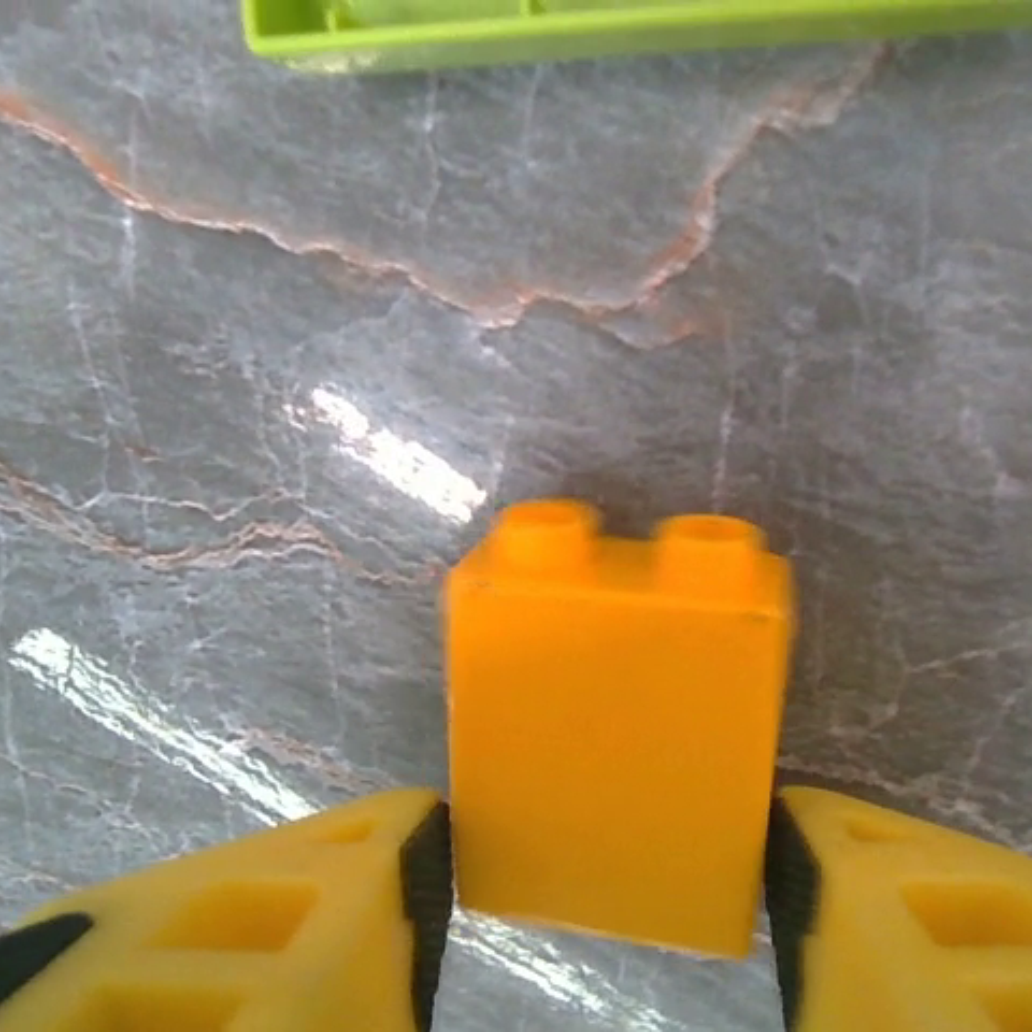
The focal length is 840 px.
Q: Which piece, right or left, would the lime green lego at column 422, row 44 land in if the picture were sliced top to bottom at a point between the orange brick at column 620, row 667 and the lime green lego at column 422, row 44?
A: Left.
Q: If a robot asked for the rightmost of the orange brick at column 620, row 667 and the lime green lego at column 422, row 44 picked the orange brick at column 620, row 667, did it make a mistake?
A: No.
